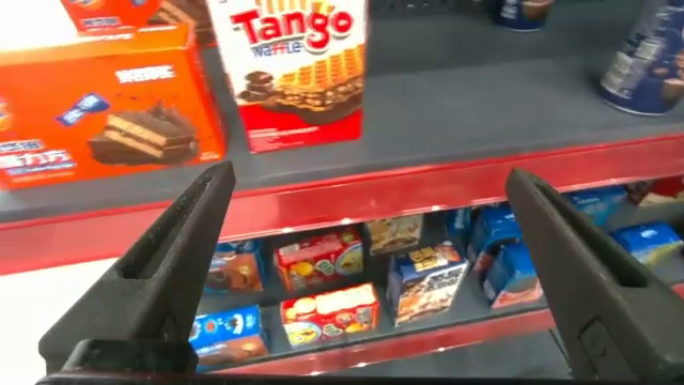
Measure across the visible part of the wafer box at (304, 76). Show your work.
Physical span ≈ 9.4 cm
Edge pixels: (228, 76), (362, 76)
Apparent span = 362 - 228 = 134 px
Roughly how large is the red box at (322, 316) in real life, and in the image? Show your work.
Physical span ≈ 14.2 cm
Edge pixels: (283, 325), (378, 304)
Apparent span = √((378 - 283)² + (325 - 304)²) = 97 px
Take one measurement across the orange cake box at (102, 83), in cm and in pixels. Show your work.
Physical span ≈ 10.3 cm
Edge pixels: (96, 33), (114, 174)
Apparent span = √((114 - 96)² + (174 - 33)²) = 142 px
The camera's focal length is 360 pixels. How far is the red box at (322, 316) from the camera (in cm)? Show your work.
Distance = focal length · physical span / apparent span = 360 · 14.2 / 97 = 52.7 cm
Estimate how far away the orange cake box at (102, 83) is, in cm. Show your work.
Distance = focal length · physical span / apparent span = 360 · 10.3 / 142 = 26.1 cm
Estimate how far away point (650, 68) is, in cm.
30.9
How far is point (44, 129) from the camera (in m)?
0.24
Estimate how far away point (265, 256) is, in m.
0.66
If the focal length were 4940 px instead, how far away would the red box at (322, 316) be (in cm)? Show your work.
Distance = focal length · physical span / apparent span = 4940 · 14.2 / 97 = 723.2 cm
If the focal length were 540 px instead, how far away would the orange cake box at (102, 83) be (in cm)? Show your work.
Distance = focal length · physical span / apparent span = 540 · 10.3 / 142 = 39.2 cm
